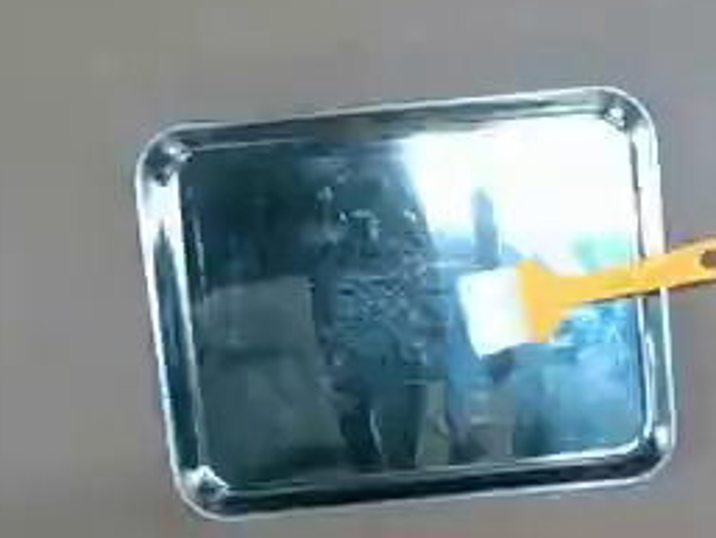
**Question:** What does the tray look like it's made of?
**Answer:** Shiny metal

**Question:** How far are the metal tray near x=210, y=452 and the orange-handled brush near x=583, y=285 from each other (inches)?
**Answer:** The direct distance between the metal tray near x=210, y=452 and the orange-handled brush near x=583, y=285 works out to 8.6 inches.

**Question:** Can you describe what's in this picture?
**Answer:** A shiny rectangular tray sits on a plain grayish surface, with an orange-handled brush with a white head lying across its right side.

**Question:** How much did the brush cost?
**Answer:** Can't tell from the photo

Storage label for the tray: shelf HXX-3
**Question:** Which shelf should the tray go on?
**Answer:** The tray should go on shelf HXX-3.

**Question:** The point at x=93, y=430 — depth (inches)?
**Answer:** Measured from the camera, the point at x=93, y=430 is 23.6 inches away.

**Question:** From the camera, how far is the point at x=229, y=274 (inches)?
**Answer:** The camera sees the point at x=229, y=274 at a depth of 23.2 inches.

